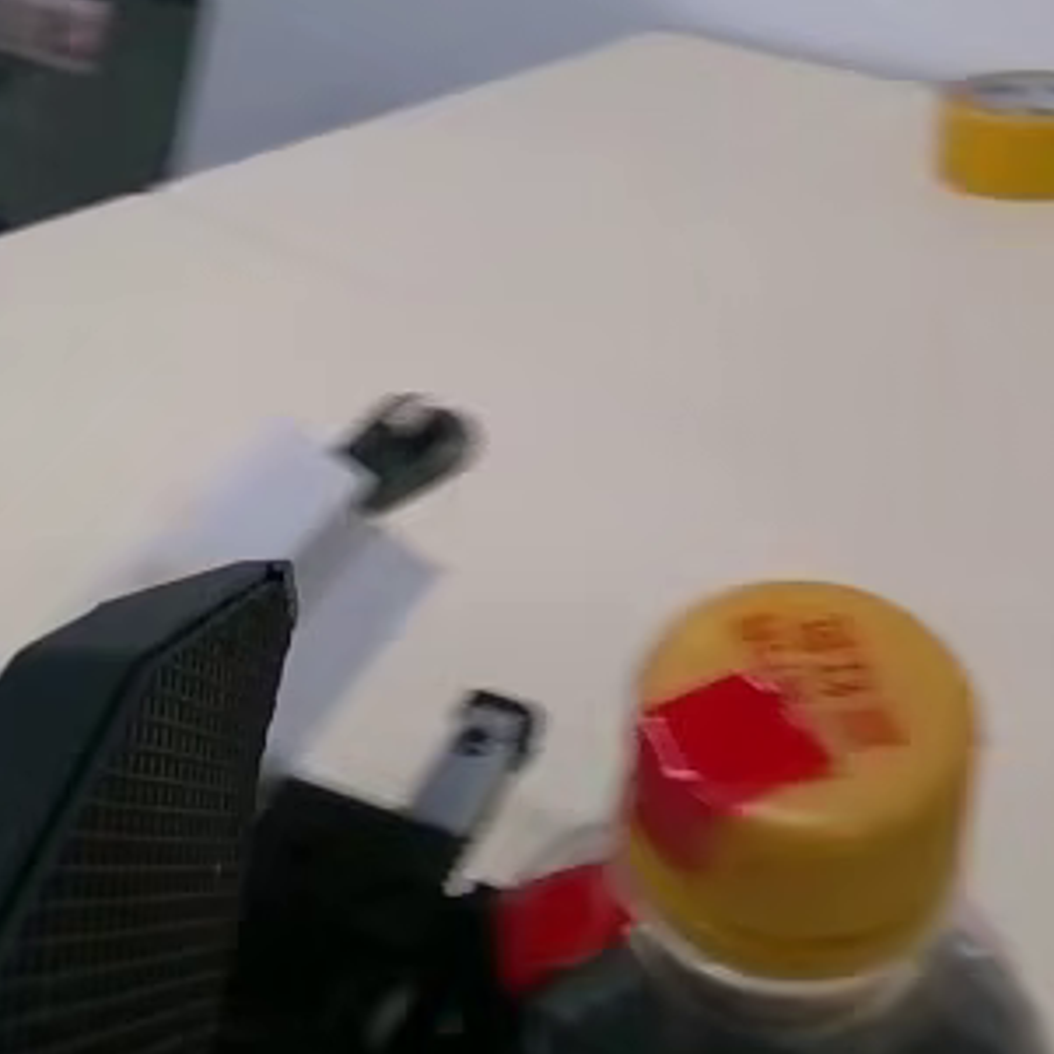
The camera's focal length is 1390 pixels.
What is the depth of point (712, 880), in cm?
11.2
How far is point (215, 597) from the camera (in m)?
0.090
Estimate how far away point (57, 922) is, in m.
0.064
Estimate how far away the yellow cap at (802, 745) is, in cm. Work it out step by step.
Real size ≈ 3.5 cm
Edge pixels: (774, 973), (822, 588)
Size in the image = √((822 − 774)² + (973 − 588)²) = 388 px
Distance from the camera = focal length × real size / size in the image = 1390 × 3.5 / 388 = 12.5 cm
